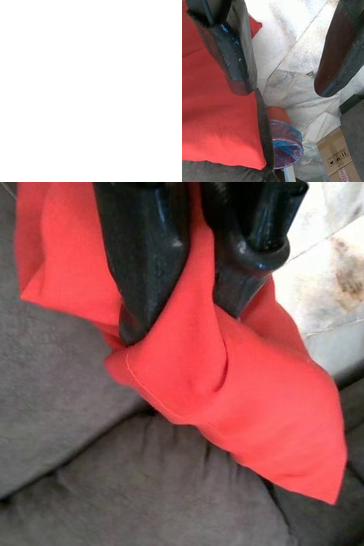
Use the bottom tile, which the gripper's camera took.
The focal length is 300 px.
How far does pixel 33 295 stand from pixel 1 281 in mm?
128

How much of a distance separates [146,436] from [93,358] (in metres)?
0.09

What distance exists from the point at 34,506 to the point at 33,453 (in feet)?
0.17

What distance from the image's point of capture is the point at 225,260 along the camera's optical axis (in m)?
0.06

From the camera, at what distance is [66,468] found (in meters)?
0.29

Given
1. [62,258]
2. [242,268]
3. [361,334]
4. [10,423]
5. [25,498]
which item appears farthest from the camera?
[361,334]

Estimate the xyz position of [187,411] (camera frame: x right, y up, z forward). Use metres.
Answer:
(0.001, -0.014, 0.087)

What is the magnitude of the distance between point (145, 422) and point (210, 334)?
22.9 centimetres

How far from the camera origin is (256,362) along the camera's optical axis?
0.274 ft

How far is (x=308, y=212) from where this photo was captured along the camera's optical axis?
677mm

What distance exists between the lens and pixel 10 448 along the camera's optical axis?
25.9cm

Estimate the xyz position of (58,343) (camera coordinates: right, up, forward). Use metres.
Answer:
(-0.097, 0.016, 0.231)

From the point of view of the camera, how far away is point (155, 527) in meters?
0.25

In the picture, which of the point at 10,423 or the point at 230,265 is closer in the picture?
the point at 230,265

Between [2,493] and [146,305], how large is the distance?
32.2cm

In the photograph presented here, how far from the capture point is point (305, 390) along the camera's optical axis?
147 mm

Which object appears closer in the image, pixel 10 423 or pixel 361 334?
pixel 10 423

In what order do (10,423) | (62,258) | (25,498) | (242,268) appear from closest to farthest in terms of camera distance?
(242,268) → (62,258) → (10,423) → (25,498)

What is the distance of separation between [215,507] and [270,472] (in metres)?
0.07

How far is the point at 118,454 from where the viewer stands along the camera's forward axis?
270 millimetres

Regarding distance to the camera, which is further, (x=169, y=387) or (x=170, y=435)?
(x=170, y=435)

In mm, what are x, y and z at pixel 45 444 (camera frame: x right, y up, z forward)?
(-126, -74, 272)

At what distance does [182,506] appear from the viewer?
0.819ft
